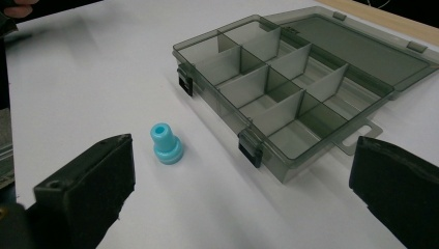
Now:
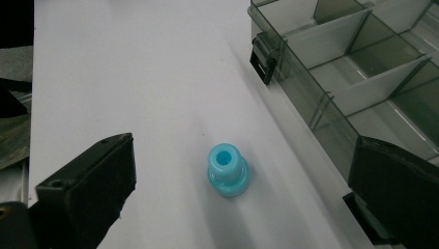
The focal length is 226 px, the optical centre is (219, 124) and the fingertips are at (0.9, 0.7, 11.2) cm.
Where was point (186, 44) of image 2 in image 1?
[135, 79]
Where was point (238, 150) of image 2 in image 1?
[169, 126]
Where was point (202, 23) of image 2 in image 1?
[145, 66]
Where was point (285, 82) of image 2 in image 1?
[203, 93]
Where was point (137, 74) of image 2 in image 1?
[99, 103]
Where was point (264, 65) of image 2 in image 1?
[186, 83]
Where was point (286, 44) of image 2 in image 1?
[194, 67]
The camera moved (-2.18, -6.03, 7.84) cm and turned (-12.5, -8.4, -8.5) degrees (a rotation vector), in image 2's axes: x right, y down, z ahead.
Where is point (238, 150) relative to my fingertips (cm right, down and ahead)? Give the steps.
In image 1: (169, 126)
Lens distortion: small
Without the rotation = (169, 126) rotated by (12.5, 8.4, 8.5) degrees = (206, 72)
Disparity in y = 72 - 150 = -78 px
Pixels from centre = 72 - 124 = -52 px
Depth = (focal length · move down - pixels from centre · move ahead) / disparity = (226 · (-6.03) - (-52) · 7.84) / (-78) = (-1362.78 - (-407.68)) / (-78) = -955.1 / (-78) = 12.2 cm
Right of the camera = (x - centre x) · depth / focal length = (238 - 219) · 12.2 / 226 = 1.0 cm
Down from the camera = (y - centre y) · depth / focal length = (150 - 124) · 12.2 / 226 = 1.4 cm
Offset = (right, down, depth) - fingertips = (1.0, 1.4, 12.2) - (0.9, 0.7, 11.2) = (0.1, 0.7, 1.0) cm
Between the fingers? maybe
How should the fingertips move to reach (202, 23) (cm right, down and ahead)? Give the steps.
In image 1: (145, 66)
Lens distortion: small
Without the rotation = (145, 66) rotated by (12.5, 8.4, 8.5) degrees = (189, 4)
Disparity in y = 4 - 23 = -19 px
Pixels from centre = 4 - 124 = -120 px
Depth = (focal length · move down - pixels from centre · move ahead) / disparity = (226 · (-6.03) - (-120) · 7.84) / (-19) = (-1362.78 - (-940.8)) / (-19) = -421.98 / (-19) = 22.2 cm
Right of the camera = (x - centre x) · depth / focal length = (202 - 219) · 22.2 / 226 = -1.7 cm
Down from the camera = (y - centre y) · depth / focal length = (23 - 124) · 22.2 / 226 = -9.9 cm
Offset = (right, down, depth) - fingertips = (-1.7, -9.9, 22.2) - (0.9, 0.7, 11.2) = (-2.6, -10.6, 11.0) cm
Between the fingers? no
